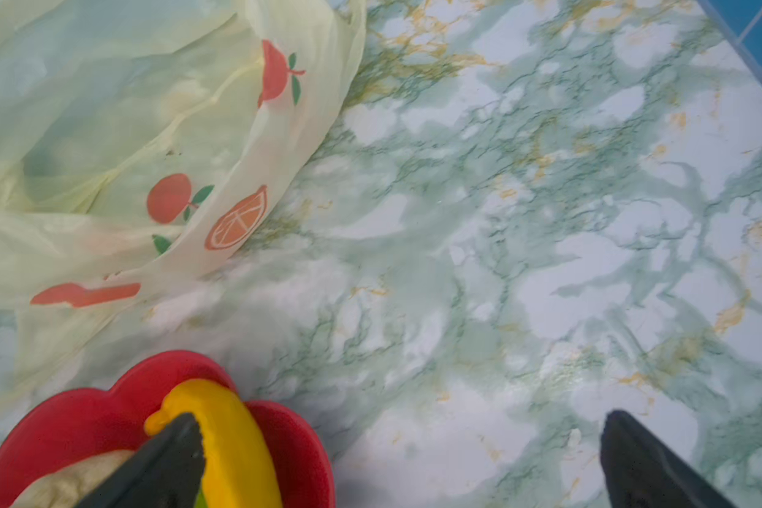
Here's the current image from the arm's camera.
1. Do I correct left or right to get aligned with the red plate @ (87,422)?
The answer is left.
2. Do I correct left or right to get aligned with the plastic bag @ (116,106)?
The answer is left.
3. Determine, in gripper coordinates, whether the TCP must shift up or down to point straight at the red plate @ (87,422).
Go down.
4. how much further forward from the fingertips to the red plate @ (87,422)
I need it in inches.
Close to 4.3 inches.
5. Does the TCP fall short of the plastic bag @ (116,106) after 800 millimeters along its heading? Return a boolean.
false
